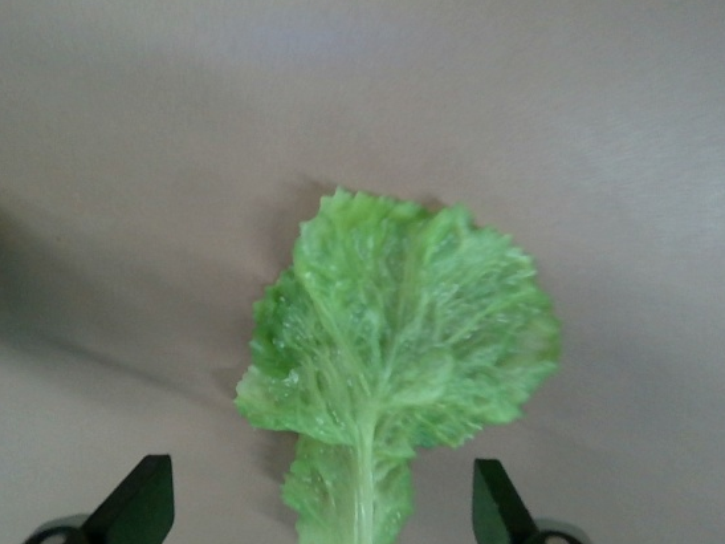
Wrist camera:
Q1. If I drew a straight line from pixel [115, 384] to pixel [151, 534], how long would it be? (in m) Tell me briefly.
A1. About 0.100 meters.

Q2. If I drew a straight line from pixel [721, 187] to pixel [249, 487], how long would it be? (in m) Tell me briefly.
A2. I'd say 0.231 meters.

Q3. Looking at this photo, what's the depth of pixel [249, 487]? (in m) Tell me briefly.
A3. Estimated at 0.232 meters.

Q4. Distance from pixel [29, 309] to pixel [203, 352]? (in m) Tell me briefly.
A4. roughly 0.073 meters

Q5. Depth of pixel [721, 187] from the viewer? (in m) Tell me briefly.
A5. Around 0.191 meters.

